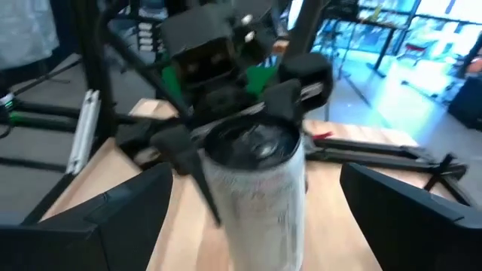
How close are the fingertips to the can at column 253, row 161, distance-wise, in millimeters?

14

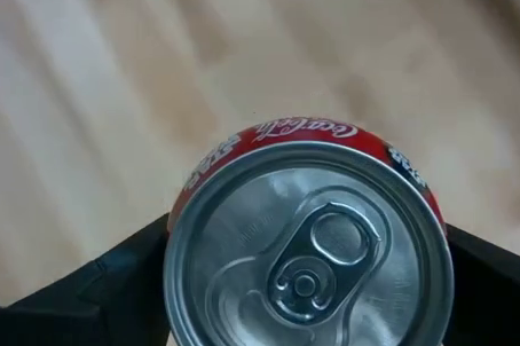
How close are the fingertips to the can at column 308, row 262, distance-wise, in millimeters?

38

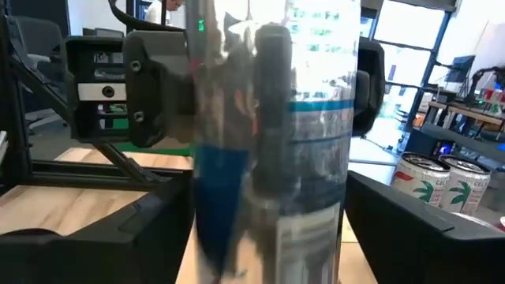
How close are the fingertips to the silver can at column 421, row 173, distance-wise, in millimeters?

265

